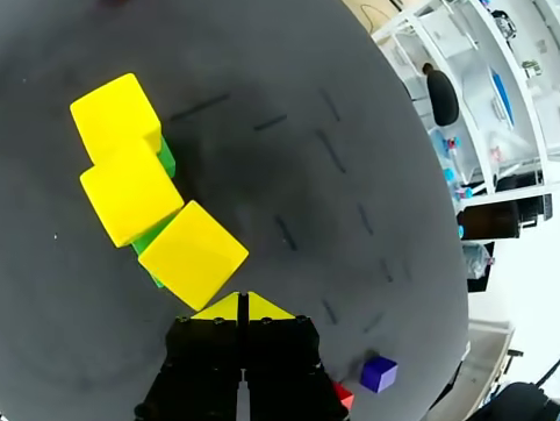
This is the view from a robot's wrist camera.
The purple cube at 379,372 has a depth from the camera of 8.3 inches.
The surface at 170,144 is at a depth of 6.4 inches.
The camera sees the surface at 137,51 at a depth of 6.0 inches.
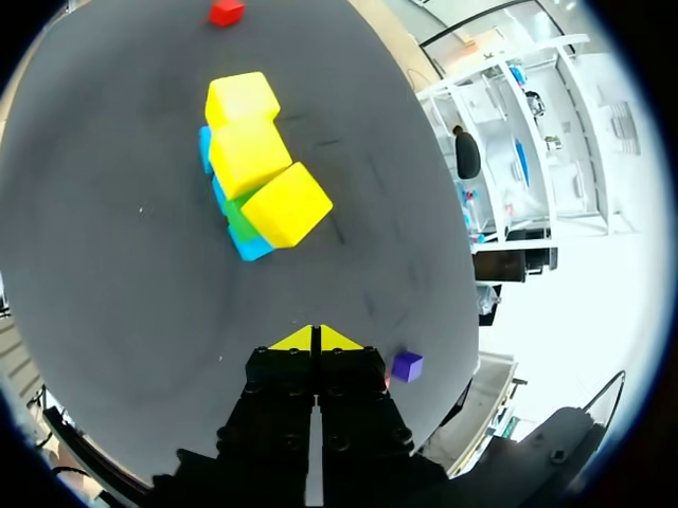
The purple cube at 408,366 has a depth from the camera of 9.5 inches.
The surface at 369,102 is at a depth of 10.3 inches.
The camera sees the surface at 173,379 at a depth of 5.2 inches.
